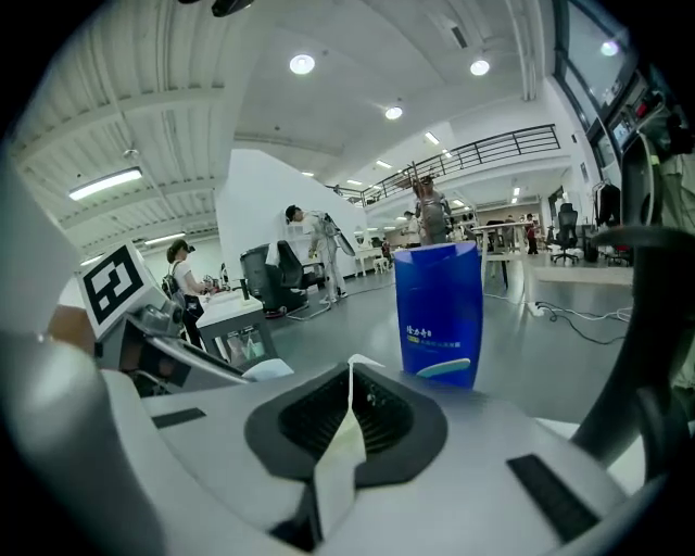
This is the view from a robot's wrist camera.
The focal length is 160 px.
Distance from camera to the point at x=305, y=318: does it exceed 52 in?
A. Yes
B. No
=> A
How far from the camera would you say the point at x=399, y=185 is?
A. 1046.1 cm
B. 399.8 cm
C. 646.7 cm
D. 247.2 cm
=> C
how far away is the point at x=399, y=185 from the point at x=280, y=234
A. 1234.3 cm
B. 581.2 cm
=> B
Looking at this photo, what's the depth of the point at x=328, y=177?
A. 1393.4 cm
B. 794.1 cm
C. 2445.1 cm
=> B
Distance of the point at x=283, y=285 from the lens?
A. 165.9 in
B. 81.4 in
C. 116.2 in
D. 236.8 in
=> B
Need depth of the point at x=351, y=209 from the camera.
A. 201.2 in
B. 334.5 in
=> A
